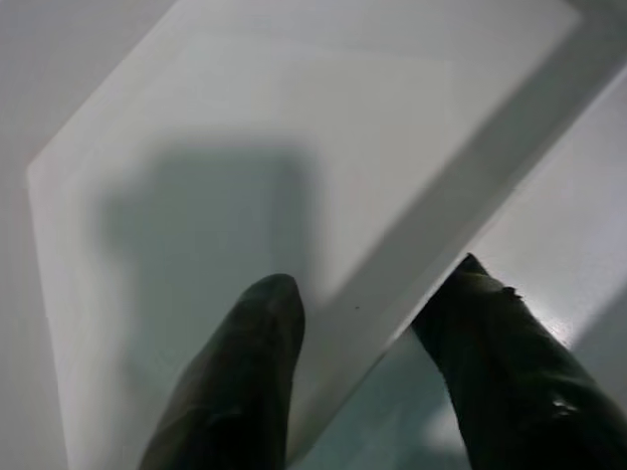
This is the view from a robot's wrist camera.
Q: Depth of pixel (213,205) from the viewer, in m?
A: I'd estimate 0.141 metres.
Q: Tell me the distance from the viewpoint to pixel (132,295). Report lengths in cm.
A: About 15.0 centimetres.
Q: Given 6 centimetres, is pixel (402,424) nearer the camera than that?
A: No
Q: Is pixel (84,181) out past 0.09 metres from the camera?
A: Yes
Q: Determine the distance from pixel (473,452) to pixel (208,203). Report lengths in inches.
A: Looks like 4.3 inches.
